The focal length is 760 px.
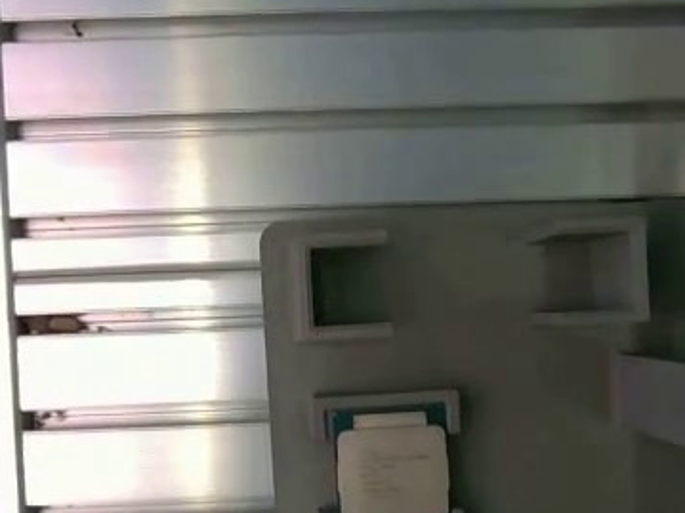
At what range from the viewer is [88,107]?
310 millimetres

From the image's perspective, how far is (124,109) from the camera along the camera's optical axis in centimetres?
31.1

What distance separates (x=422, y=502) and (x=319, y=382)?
62mm

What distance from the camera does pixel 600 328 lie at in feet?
1.020

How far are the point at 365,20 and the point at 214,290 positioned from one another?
0.416ft

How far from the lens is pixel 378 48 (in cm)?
31.8

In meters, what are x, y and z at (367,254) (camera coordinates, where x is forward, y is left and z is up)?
(0.307, -0.010, 0.000)

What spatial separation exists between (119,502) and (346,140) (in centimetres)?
17.7

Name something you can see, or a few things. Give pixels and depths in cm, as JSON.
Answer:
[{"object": "cpu", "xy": [392, 477], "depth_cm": 28.8}]

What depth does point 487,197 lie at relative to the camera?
0.316 m

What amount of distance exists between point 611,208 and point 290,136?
0.441 ft

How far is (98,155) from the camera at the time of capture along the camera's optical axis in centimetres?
30.9

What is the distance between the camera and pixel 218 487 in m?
0.305

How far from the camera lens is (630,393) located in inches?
11.74

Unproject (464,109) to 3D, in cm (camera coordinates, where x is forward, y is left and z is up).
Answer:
(32.0, -5.0, 6.0)
